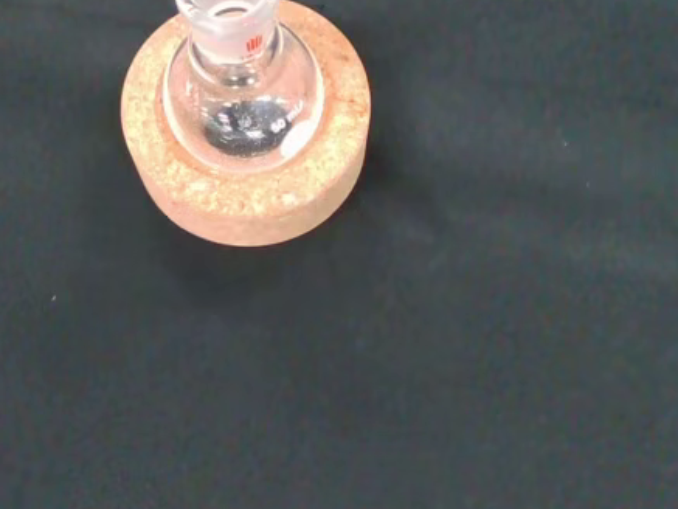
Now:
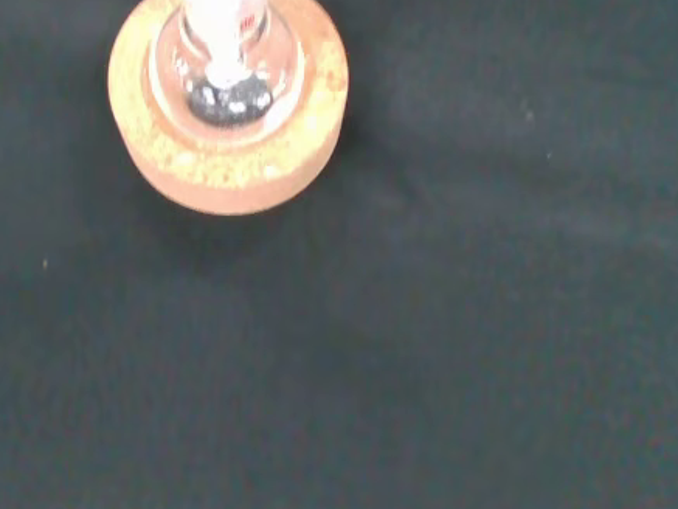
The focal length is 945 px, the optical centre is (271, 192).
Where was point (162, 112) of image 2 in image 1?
[175, 139]
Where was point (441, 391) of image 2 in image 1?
[475, 436]
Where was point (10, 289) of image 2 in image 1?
[16, 324]
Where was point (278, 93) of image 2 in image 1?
[295, 118]
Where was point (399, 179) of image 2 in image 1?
[427, 209]
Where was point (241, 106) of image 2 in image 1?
[258, 132]
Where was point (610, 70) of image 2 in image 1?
[649, 96]
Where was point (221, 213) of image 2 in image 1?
[238, 243]
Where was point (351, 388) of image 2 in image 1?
[377, 432]
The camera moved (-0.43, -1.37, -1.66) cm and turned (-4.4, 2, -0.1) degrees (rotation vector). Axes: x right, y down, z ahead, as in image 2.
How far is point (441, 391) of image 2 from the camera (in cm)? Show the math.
Match in image 1: (475, 436)
Lens distortion: small
Without the rotation = (475, 436) rotated by (4.4, -2, 0.1) degrees = (437, 359)
Shift in y = 359 - 391 = -32 px
Pixels from centre = 359 - 192 = 167 px
Depth = (focal length * move down - pixels from centre * move ahead) / shift = (945 * (-1.37) - 167 * (-1.66)) / (-32) = (-1294.65 - (-277.22)) / (-32) = -1017.43 / (-32) = 31.8 cm
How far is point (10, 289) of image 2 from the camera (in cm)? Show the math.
Match in image 1: (16, 324)
Lens distortion: small
Without the rotation = (16, 324) rotated by (4.4, -2, 0.1) degrees = (-18, 251)
Shift in y = 251 - 289 = -38 px
Pixels from centre = 251 - 192 = 59 px
Depth = (focal length * move down - pixels from centre * move ahead) / shift = (945 * (-1.37) - 59 * (-1.66)) / (-38) = (-1294.65 - (-97.94)) / (-38) = -1196.71 / (-38) = 31.5 cm
